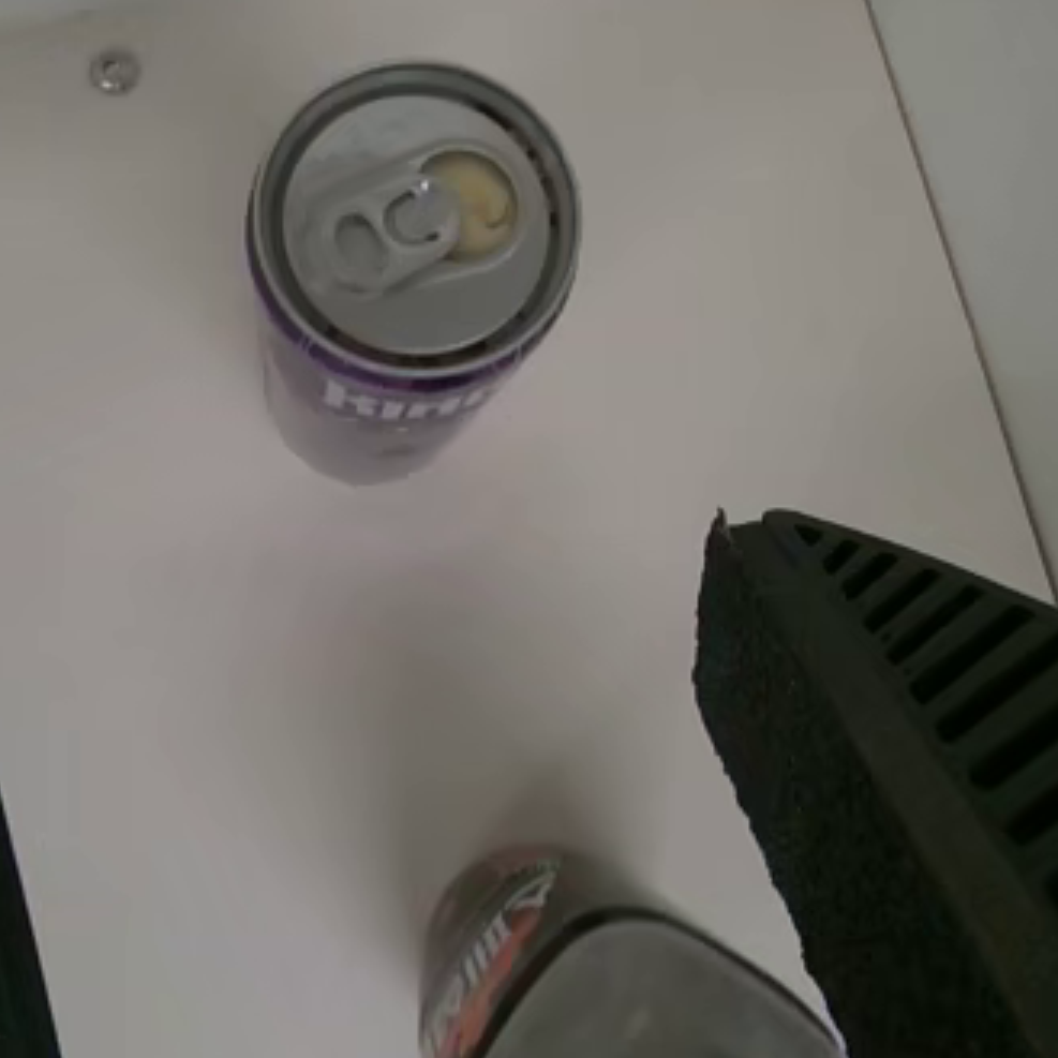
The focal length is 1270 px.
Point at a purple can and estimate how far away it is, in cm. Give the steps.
Pixel: (416, 197)
Edge pixels: (252, 273), (574, 273)
Span in pixels = 574 − 252 = 322 px
Real span ≈ 5.3 cm
Distance = focal length × real span / span in pixels = 1270 × 5.3 / 322 = 20.9 cm
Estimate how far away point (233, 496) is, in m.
0.354
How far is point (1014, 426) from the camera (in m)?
0.362
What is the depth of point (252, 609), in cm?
35.0
